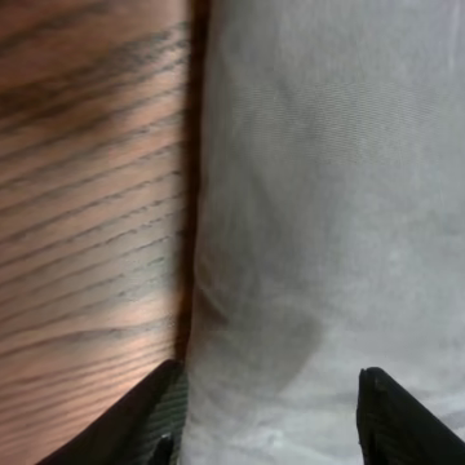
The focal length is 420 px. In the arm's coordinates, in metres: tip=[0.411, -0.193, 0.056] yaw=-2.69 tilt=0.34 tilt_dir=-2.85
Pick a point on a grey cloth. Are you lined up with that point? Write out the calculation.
Grey cloth: at (444, 159)
Where the gripper would land: (219, 258)
Offset right in the picture ≈ 0.079 m
Offset up in the picture ≈ 0.028 m
Picture right, in the arm's axes = (cos(yaw), sin(yaw)) = (cos(-2.69), sin(-2.69)) = (-0.900, -0.436)
Picture up, in the arm's axes = (-sin(yaw), cos(yaw)) = (0.436, -0.900)
Move = offset right × picture right + offset up × picture up = 0.079 × (-0.900, -0.436) + 0.028 × (0.436, -0.900) = (-0.059, -0.060) m
Goal = tip + move = (0.411, -0.193) + (-0.059, -0.060) = (0.352, -0.253) m
Distance to move = √((-0.059)² + (-0.060)²) = 0.084 m
Lined up (within 0.02 m)? 0.084 ≥ 0.02, so no
